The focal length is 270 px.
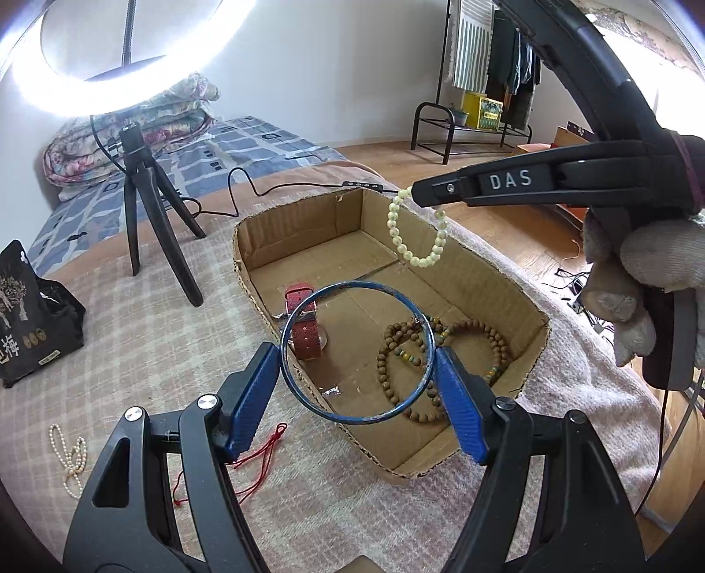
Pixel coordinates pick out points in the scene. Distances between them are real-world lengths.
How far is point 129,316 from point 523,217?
1482 millimetres

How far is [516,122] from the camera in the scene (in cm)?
176.8

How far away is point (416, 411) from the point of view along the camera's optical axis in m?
0.178

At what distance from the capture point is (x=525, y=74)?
133.3 cm

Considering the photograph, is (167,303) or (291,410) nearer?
(291,410)

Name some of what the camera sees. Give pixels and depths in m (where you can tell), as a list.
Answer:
- red cord (275, 436)
- shallow open cardboard box (489, 276): 0.217 m
- red-strapped wristwatch (304, 329): 0.177 m
- brown wooden bead necklace (410, 355)
- thin blue metal bangle (358, 351)
- checked blanket (146, 335): 0.214 m

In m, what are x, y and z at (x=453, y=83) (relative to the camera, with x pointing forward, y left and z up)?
(1.370, -0.664, 1.285)

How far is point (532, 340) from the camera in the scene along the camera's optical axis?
0.185 metres

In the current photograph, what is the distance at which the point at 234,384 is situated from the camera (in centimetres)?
8.2

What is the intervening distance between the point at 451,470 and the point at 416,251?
0.213 metres

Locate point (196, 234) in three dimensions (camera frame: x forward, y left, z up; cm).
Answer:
(33.6, 22.1, 6.1)

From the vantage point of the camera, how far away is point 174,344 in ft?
0.697

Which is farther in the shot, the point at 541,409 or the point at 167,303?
the point at 167,303

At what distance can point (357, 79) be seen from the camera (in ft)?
4.734

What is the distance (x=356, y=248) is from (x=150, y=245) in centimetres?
30.4

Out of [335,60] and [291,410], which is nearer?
[291,410]

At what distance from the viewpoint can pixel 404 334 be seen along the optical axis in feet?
0.735

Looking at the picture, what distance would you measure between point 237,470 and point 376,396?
0.118 m
